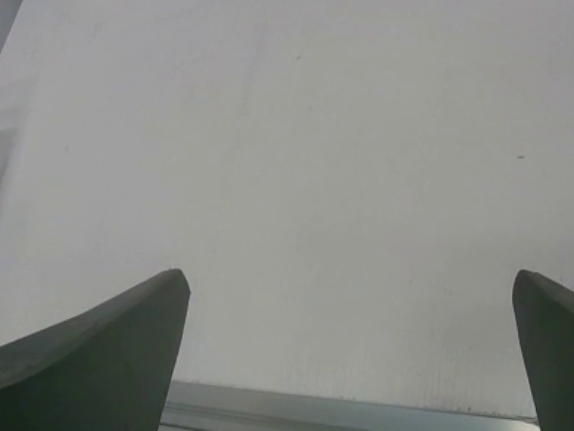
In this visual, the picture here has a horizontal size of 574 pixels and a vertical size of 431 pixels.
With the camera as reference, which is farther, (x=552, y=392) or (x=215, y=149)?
(x=215, y=149)

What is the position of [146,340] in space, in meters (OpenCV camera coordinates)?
(-0.030, 0.026, 0.127)

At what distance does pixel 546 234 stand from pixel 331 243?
6.89 inches

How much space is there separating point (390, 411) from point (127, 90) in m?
0.539

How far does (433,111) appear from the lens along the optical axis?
0.481m

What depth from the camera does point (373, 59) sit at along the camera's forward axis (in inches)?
21.46

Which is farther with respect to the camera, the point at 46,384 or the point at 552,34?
the point at 552,34

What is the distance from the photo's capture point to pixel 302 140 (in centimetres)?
55.3

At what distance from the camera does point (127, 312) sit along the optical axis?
117 millimetres

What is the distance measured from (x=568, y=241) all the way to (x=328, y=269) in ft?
0.620

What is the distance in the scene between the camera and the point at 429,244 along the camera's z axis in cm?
43.4

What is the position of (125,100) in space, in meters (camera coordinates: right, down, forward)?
(-0.200, -0.146, 0.751)

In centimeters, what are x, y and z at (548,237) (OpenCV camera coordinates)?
(18.1, 1.4, 38.2)

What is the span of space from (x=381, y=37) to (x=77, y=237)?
0.409 metres

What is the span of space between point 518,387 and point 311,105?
326 millimetres

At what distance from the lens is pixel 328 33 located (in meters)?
0.594

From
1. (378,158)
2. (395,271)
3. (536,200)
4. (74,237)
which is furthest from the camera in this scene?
(74,237)

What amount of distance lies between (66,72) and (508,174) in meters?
0.678

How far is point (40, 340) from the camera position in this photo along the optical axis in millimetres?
100

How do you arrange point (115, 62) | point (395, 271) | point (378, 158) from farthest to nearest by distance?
point (115, 62)
point (378, 158)
point (395, 271)

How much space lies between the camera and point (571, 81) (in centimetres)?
42.1

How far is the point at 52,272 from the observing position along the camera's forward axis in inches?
27.12

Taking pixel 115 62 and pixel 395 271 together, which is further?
pixel 115 62
